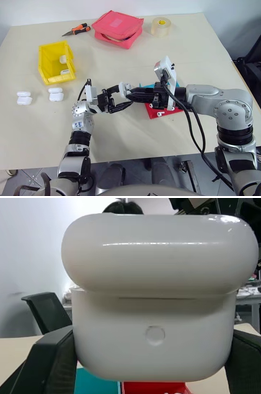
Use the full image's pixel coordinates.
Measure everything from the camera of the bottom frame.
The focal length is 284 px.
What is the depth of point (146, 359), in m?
0.09
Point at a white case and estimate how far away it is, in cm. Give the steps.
Pixel: (158, 306)
Endpoints: (158, 381), (160, 215)
Size in the image = √((160 − 158)² + (381 − 215)²) = 166 px
Actual size ≈ 4.9 cm
Depth = focal length × actual size / size in the image = 284 × 4.9 / 166 = 8.4 cm
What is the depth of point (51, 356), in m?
0.07
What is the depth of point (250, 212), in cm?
16.6
